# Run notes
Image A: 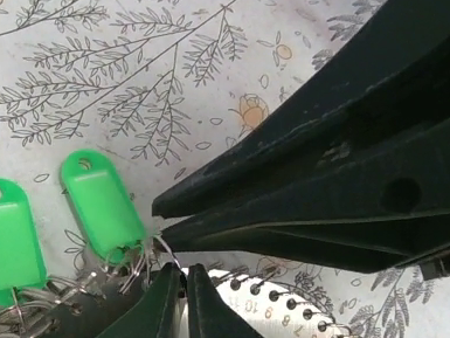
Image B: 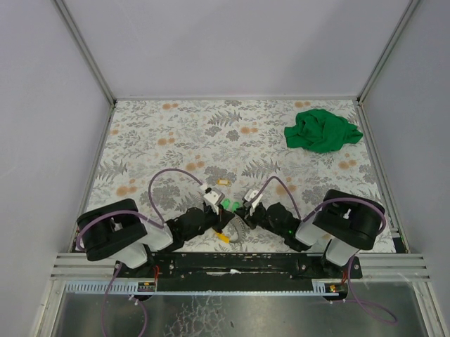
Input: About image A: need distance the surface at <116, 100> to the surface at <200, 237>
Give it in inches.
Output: 3
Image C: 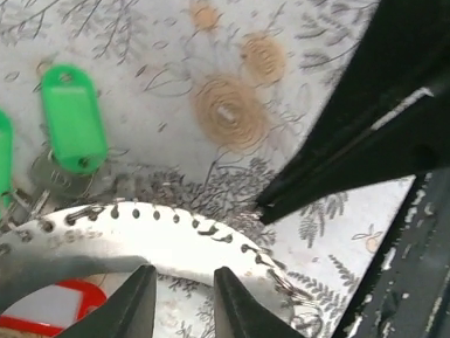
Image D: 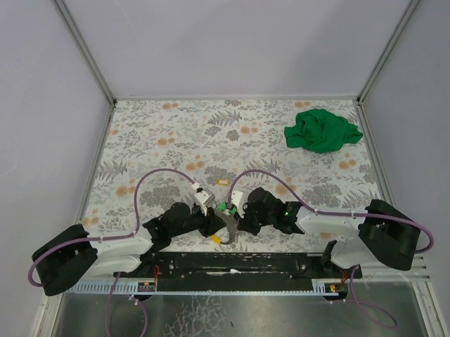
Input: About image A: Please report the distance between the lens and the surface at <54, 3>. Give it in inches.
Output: 8
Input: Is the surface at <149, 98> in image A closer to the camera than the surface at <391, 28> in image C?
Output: no
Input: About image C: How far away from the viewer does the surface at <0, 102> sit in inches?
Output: 7
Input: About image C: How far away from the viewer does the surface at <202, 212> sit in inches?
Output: 8
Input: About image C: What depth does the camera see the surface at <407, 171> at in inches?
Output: 5
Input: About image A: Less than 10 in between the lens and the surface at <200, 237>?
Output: yes
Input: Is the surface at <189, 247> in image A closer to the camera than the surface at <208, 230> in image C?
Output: yes
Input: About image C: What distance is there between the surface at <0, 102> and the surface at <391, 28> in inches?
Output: 6
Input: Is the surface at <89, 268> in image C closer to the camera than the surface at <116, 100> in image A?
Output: yes
